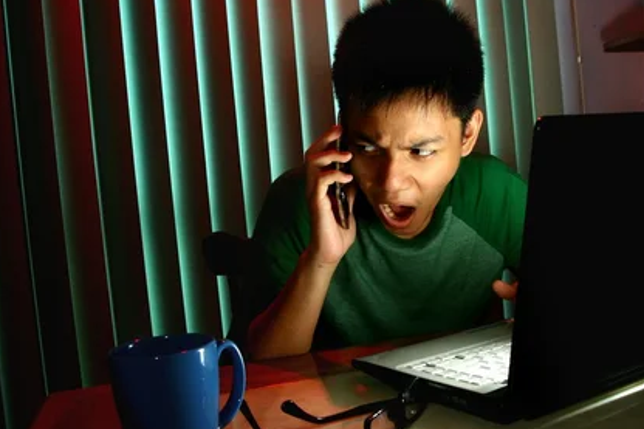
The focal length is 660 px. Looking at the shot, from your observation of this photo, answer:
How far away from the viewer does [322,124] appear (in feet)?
6.68

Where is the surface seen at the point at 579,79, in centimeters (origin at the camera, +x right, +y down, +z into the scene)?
(86, -45, 214)

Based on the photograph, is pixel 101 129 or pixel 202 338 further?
pixel 101 129

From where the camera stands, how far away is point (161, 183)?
193 centimetres

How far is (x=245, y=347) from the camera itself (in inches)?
47.6

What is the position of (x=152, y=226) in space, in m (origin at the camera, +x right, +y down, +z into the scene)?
(-0.48, 0.03, 1.95)

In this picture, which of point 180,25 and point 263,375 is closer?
point 263,375

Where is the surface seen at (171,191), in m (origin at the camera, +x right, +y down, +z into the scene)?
(-0.43, -0.07, 1.94)

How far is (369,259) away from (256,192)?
27.6 inches

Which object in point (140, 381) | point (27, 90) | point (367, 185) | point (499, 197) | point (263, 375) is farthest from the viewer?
point (27, 90)

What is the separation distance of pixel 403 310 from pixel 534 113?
3.57 feet

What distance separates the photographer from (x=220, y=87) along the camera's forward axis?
196 centimetres

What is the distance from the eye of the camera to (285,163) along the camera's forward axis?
2035 millimetres

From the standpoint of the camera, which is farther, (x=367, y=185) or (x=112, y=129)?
(x=112, y=129)

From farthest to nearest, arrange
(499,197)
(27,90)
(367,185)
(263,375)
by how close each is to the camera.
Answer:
(27,90) > (499,197) > (367,185) > (263,375)

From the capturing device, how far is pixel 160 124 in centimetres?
192

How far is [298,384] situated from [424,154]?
50 cm

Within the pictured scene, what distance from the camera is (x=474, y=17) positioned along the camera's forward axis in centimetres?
211

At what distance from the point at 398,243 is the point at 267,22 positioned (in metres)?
0.95

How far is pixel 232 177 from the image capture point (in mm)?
1975

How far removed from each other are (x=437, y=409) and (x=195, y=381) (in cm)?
25

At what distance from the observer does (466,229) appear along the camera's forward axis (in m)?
1.42

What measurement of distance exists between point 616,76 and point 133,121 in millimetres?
1548
